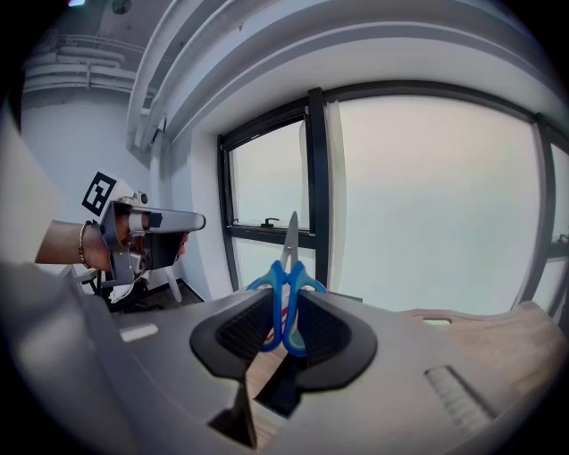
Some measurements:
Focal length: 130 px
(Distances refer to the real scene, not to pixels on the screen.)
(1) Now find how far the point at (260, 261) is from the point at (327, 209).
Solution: 71.9 centimetres.
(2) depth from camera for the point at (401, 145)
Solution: 47.9 centimetres.
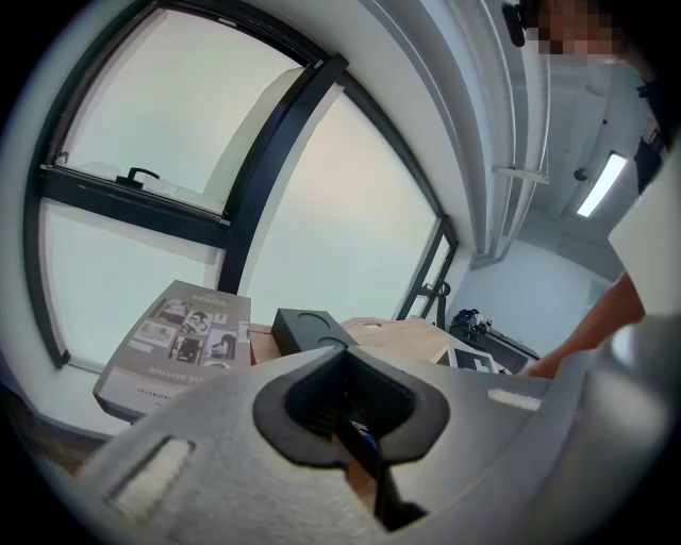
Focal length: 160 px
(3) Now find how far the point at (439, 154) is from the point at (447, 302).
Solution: 203.7 centimetres.
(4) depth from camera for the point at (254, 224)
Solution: 49.4 centimetres.
